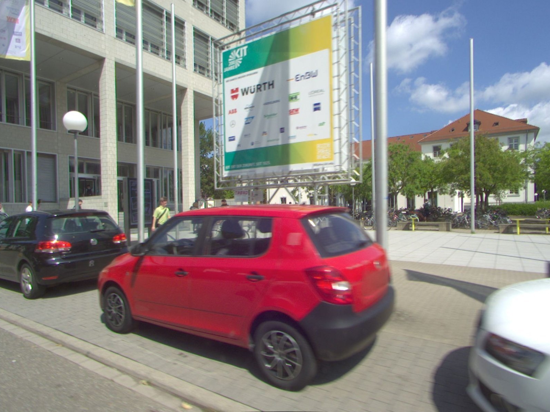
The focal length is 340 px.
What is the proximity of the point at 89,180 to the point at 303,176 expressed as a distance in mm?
21083

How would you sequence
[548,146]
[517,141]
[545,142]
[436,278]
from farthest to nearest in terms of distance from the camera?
1. [517,141]
2. [545,142]
3. [548,146]
4. [436,278]

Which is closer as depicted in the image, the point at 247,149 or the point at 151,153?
the point at 247,149

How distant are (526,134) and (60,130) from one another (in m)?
54.7

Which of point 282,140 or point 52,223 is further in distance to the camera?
point 282,140

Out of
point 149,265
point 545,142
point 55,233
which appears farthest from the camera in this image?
point 545,142

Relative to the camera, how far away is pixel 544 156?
2091 cm

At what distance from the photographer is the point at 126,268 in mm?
3994

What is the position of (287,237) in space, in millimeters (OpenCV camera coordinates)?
(106, 256, 2878)

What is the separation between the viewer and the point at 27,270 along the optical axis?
591 cm

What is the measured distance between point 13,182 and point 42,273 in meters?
17.6

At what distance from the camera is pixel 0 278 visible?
7.69 metres

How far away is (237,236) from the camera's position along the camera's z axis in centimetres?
356

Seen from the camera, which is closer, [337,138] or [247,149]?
[337,138]

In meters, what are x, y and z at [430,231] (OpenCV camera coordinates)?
(9.18, 1.47, 19.63)

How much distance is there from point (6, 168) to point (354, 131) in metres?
20.6

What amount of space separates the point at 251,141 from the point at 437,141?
52374 millimetres

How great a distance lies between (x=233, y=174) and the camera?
824 cm

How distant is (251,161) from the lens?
7.92m

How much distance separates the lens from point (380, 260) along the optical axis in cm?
312

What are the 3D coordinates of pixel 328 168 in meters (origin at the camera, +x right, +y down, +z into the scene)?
(1.09, -0.74, 6.86)

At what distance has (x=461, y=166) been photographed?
21486 millimetres

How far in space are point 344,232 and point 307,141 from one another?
12.0 feet
